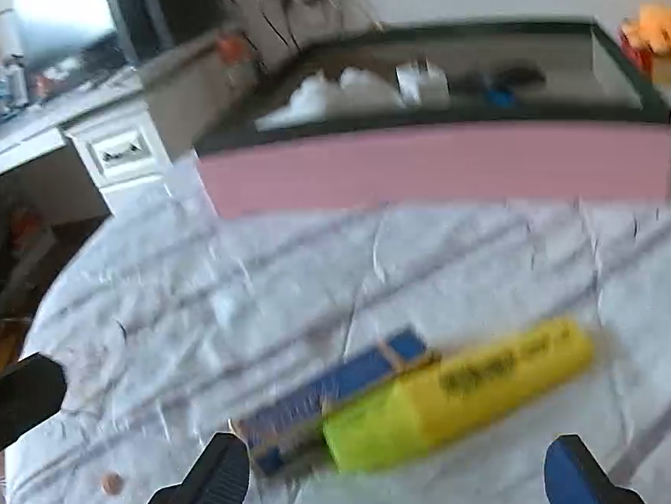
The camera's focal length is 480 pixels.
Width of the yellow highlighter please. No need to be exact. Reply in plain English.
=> The physical width of the yellow highlighter comes out to 3 centimetres.
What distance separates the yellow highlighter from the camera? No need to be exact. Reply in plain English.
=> Relative to the camera, the yellow highlighter sits at a depth of 15 centimetres.
